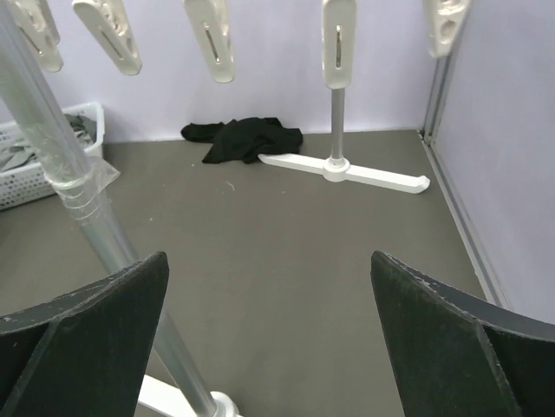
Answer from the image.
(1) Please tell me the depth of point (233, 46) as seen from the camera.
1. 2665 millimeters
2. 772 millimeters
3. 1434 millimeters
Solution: 2
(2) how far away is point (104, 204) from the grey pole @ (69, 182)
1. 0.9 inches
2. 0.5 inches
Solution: 1
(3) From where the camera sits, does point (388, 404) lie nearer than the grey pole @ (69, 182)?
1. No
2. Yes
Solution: 1
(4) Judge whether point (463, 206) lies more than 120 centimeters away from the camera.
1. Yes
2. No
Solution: 2
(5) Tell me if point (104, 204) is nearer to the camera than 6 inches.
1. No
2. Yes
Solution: 1
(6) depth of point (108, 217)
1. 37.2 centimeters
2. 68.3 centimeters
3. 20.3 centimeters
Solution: 3
